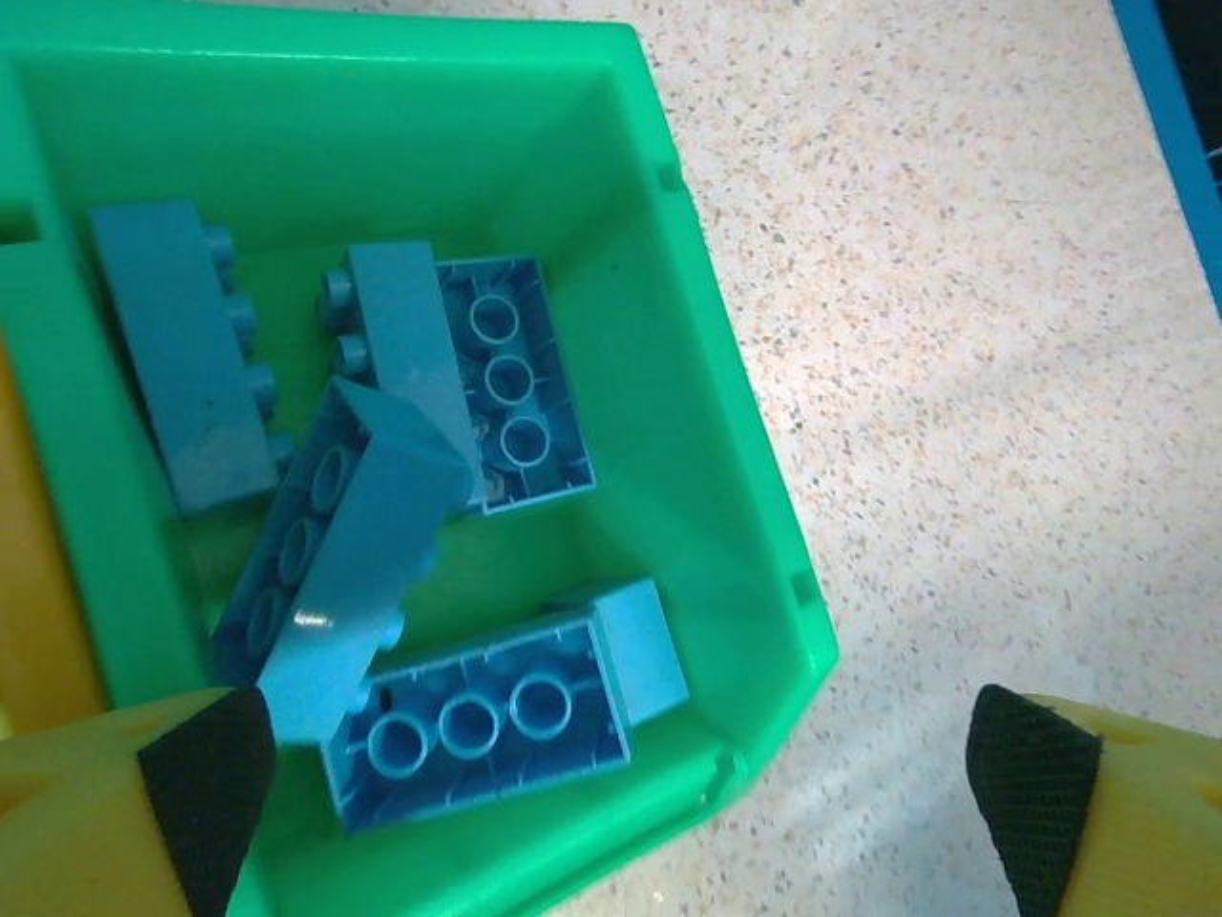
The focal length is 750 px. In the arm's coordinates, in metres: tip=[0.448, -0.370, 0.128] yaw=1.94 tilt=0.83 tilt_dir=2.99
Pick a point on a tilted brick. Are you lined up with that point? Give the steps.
Tilted brick: at (363, 554)
Going straight down, the gripper lands at: (456, 686)
Error right in the image ≈ -0.024 m
Error up in the image ≈ 0.026 m
Image right, in the arm's axes = (cos(yaw), sin(yaw)) = (cos(1.94), sin(1.94)) = (-0.361, 0.933)
Image up, in the arm's axes = (-sin(yaw), cos(yaw)) = (-0.933, -0.361)
Move = error right × image right + error up × image up = -0.024 × (-0.361, 0.933) + 0.026 × (-0.933, -0.361) = (-0.016, -0.032) m
Target = tip + move = (0.448, -0.370) + (-0.016, -0.032) = (0.432, -0.402) m
Distance to move = √((-0.016)² + (-0.032)²) = 0.036 m
Lined up (within 0.02 m)? 0.036 ≥ 0.02, so no
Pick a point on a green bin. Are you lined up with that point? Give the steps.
Green bin: at (734, 442)
Going straight down, the gripper lands at: (456, 686)
Error right in the image ≈ 0.043 m
Error up in the image ≈ 0.050 m
Image right, in the arm's axes = (cos(yaw), sin(yaw)) = (cos(1.94), sin(1.94)) = (-0.361, 0.933)
Image up, in the arm's axes = (-sin(yaw), cos(yaw)) = (-0.933, -0.361)
Move = error right × image right + error up × image up = 0.043 × (-0.361, 0.933) + 0.050 × (-0.933, -0.361) = (-0.062, 0.022) m
Target = tip + move = (0.448, -0.370) + (-0.062, 0.022) = (0.386, -0.348) m
Distance to move = √((-0.062)² + 0.022²) = 0.066 m
Lined up (within 0.02 m)? 0.066 ≥ 0.02, so no
